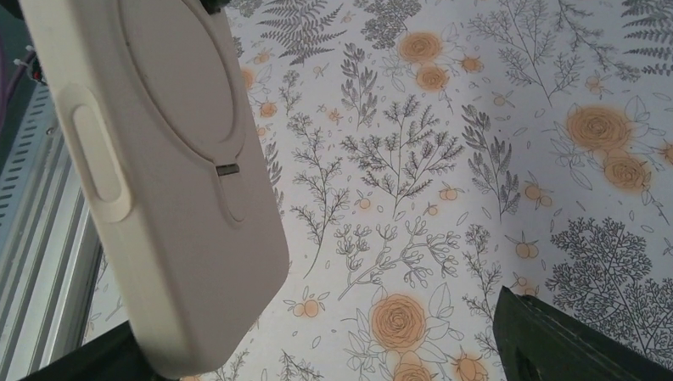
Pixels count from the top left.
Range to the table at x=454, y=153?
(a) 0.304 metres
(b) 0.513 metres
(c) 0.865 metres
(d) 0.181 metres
a
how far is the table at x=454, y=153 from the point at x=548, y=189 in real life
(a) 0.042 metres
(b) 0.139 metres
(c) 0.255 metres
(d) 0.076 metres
d
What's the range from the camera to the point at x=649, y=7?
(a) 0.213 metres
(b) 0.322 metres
b
